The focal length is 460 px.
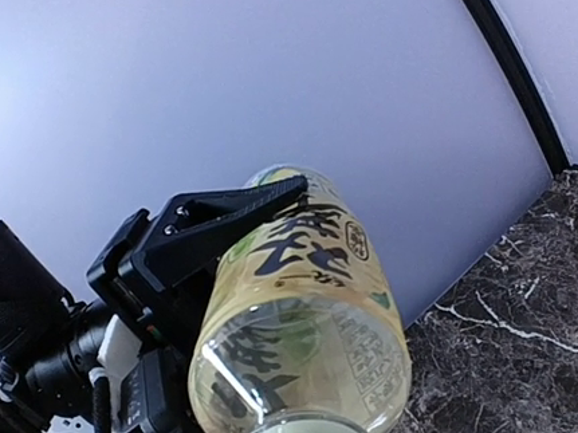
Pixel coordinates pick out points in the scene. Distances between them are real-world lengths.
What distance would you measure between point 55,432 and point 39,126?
377mm

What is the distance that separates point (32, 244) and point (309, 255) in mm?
547

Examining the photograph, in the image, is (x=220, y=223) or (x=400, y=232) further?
(x=400, y=232)

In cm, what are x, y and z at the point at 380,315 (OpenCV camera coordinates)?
(2.4, 2.6, 11.5)

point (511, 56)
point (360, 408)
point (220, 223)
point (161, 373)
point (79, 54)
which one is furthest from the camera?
point (511, 56)

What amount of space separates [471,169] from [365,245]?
2.053 ft

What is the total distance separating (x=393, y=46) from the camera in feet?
2.102

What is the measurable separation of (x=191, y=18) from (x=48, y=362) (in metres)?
0.475

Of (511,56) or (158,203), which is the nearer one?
(158,203)

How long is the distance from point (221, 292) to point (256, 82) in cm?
49.7

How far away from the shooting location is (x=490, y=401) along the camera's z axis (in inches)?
18.76

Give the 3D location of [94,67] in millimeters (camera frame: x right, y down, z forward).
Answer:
(-250, -194, 538)

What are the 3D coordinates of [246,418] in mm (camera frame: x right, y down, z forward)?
(-11, 52, 110)

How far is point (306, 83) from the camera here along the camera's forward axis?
618mm

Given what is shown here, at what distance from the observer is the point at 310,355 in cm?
11.0

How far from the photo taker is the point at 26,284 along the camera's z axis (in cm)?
22.0

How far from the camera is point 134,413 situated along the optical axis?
0.138 metres

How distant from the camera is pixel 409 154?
0.681 meters

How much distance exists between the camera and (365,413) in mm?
109

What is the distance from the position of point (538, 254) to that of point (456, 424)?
0.947ft

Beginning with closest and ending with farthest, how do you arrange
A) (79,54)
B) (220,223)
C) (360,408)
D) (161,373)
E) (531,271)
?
1. (360,408)
2. (161,373)
3. (220,223)
4. (79,54)
5. (531,271)

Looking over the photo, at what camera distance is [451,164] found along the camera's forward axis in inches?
27.71

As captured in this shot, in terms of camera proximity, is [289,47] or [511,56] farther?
[511,56]
